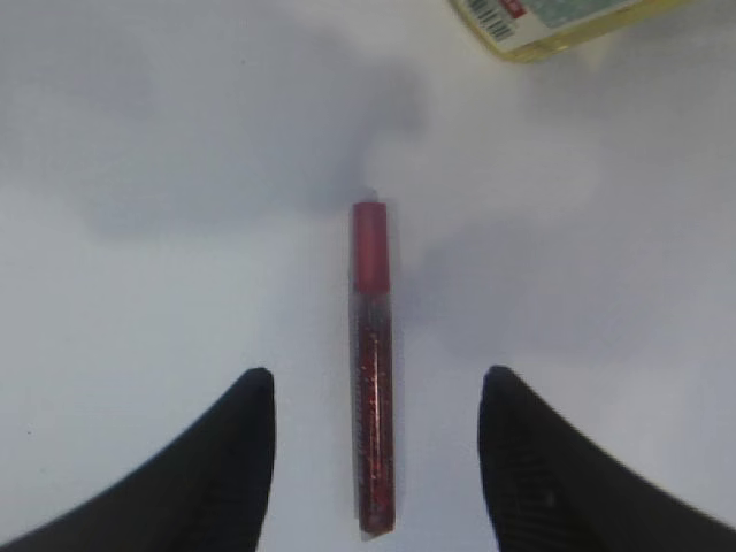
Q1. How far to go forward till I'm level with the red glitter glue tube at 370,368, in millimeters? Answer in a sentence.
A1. To be level with the red glitter glue tube at 370,368, the gripper must still advance 74 mm.

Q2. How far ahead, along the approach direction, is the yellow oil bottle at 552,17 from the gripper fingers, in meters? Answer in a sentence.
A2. The approach-axis offset between the TCP and the yellow oil bottle at 552,17 is 0.092 m.

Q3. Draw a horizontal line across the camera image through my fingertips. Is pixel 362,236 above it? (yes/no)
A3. Yes.

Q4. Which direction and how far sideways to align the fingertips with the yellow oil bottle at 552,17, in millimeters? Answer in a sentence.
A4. The lateral move that lines the hand up with the yellow oil bottle at 552,17 is 54 mm right.

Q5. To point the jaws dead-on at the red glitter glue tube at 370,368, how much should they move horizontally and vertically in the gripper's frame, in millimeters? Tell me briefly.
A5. It's 2 mm left and 37 mm down.

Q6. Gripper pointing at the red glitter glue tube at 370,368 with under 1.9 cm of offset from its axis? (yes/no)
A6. No.

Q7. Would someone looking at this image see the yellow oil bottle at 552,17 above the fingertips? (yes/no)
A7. Yes.

